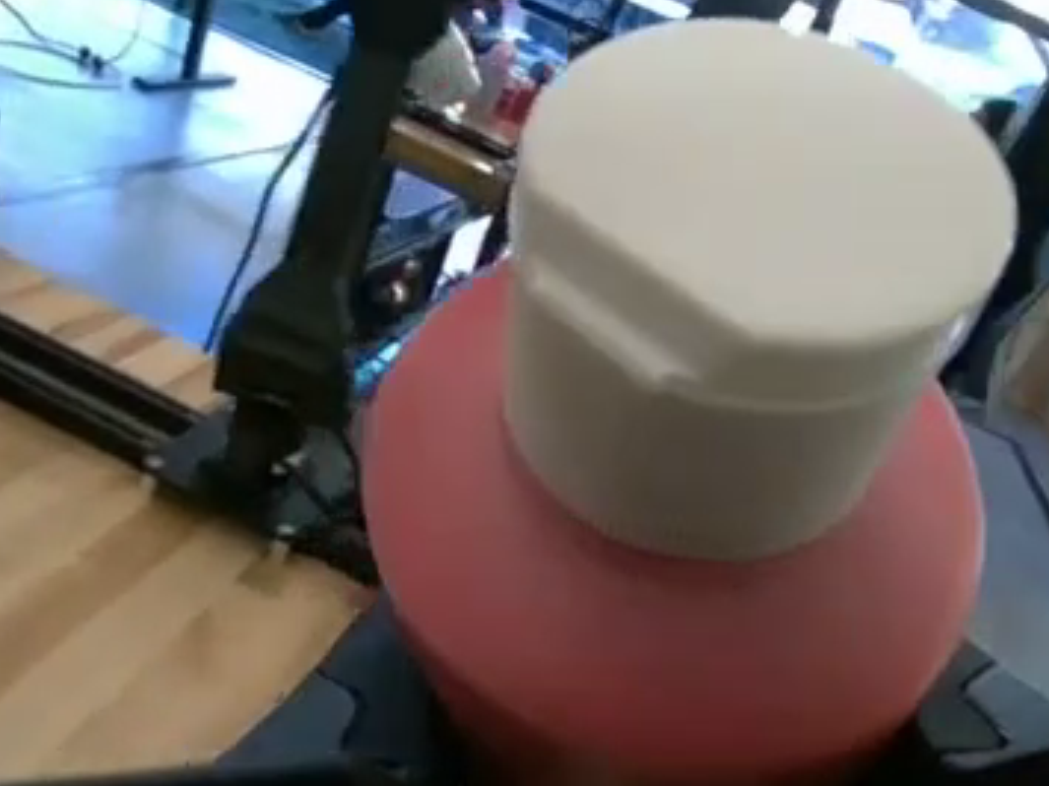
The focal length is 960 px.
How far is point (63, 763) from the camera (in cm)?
48.0
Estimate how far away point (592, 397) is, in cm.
6.2
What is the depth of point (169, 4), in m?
4.414
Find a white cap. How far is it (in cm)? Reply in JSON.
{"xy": [766, 214], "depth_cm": 5.9}
